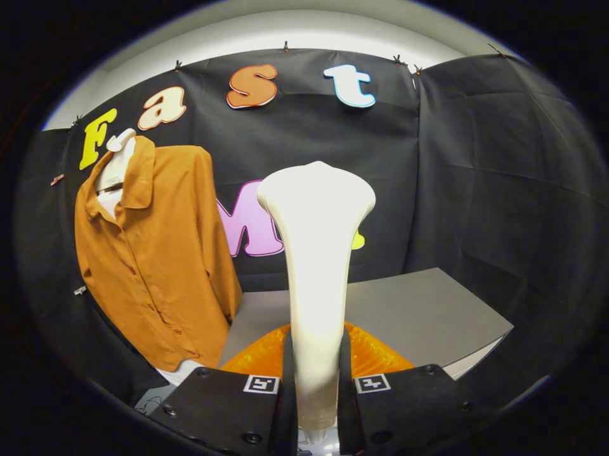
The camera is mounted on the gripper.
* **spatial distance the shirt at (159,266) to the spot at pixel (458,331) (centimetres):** 57
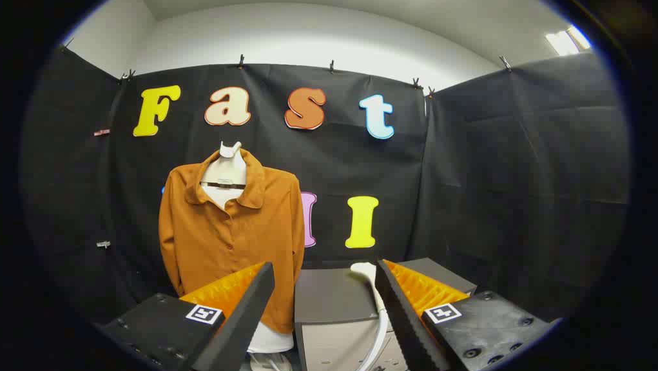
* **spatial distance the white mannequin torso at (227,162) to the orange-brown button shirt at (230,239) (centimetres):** 25
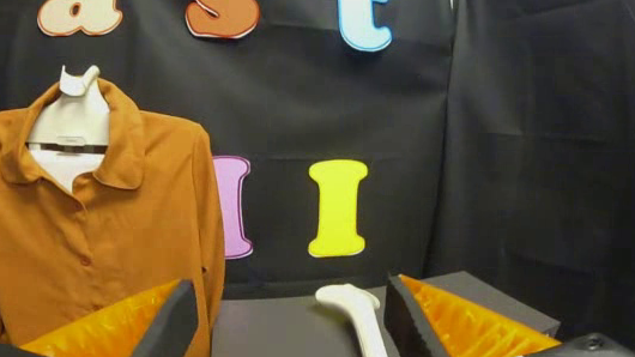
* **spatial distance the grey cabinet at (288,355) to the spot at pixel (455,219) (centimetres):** 84
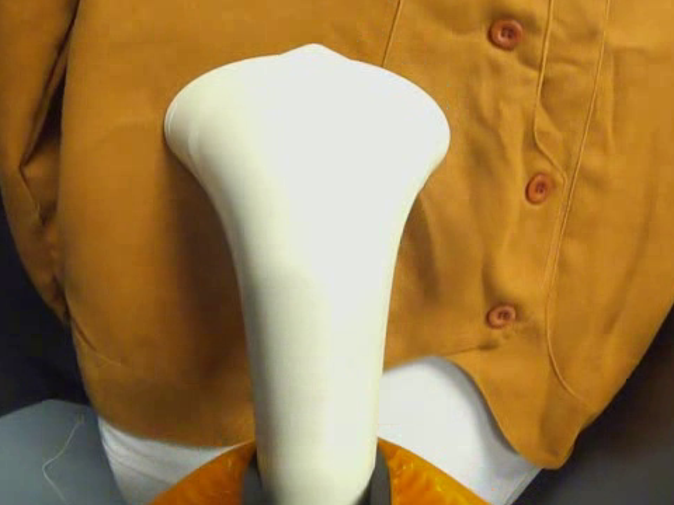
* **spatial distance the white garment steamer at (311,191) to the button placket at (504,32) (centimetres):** 13
